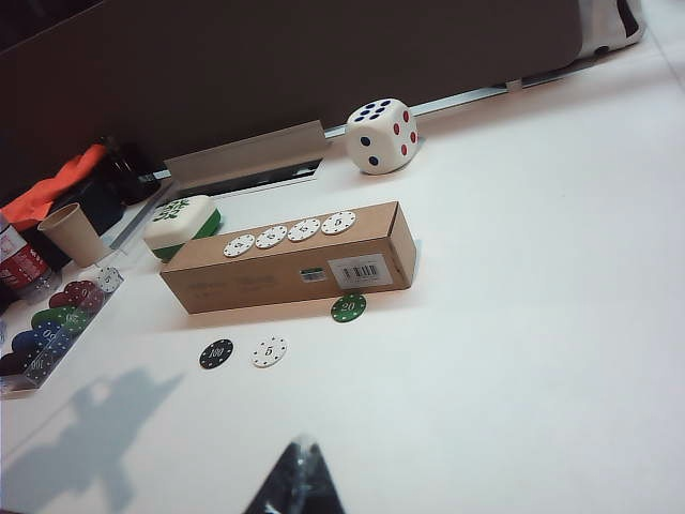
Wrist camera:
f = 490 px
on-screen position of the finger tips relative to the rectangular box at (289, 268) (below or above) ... below
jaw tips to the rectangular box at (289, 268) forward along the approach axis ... 37 centimeters
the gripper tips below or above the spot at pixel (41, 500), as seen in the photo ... above
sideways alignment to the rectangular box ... left by 6 centimeters
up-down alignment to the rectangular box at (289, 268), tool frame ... down by 20 centimeters
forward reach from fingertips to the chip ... 34 centimeters
